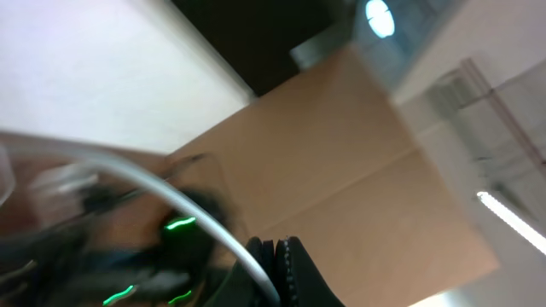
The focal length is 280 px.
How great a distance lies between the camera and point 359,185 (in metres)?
0.891

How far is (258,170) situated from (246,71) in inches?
13.03

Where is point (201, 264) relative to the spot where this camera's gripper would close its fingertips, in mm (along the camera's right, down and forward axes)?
(-73, 78, 184)

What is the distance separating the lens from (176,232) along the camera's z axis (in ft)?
0.866

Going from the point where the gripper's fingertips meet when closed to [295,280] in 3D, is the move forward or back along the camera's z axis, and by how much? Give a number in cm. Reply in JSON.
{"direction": "back", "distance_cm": 3.1}

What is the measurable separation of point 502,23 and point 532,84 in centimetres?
162.3

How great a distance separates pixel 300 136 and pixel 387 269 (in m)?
0.501

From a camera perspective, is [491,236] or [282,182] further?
[491,236]

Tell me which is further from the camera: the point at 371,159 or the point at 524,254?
the point at 524,254

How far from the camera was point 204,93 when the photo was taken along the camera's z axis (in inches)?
29.76

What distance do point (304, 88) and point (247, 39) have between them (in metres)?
0.277

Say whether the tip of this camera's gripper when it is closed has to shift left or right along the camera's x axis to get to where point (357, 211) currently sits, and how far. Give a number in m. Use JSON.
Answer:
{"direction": "right", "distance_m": 0.264}

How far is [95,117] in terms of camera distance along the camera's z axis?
60.7 cm

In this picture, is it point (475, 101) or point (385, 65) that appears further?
point (475, 101)

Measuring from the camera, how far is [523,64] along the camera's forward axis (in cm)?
253.3

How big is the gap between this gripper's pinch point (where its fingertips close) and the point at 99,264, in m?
0.229

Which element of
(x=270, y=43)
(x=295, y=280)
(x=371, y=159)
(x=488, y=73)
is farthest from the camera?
(x=488, y=73)

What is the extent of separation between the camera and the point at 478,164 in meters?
3.160

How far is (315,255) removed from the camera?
2.973ft

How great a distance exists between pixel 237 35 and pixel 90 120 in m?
0.403

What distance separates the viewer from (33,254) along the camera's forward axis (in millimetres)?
224

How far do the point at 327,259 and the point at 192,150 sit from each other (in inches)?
23.80

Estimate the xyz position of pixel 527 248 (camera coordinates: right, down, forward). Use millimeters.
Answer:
(2802, 1052, 3045)

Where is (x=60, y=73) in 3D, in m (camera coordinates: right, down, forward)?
(-0.358, -0.134, 0.458)

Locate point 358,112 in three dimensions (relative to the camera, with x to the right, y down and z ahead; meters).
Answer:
(0.273, -0.136, 0.903)

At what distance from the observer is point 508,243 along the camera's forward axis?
10.117ft

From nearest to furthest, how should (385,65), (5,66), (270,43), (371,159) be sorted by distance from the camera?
(5,66)
(270,43)
(371,159)
(385,65)
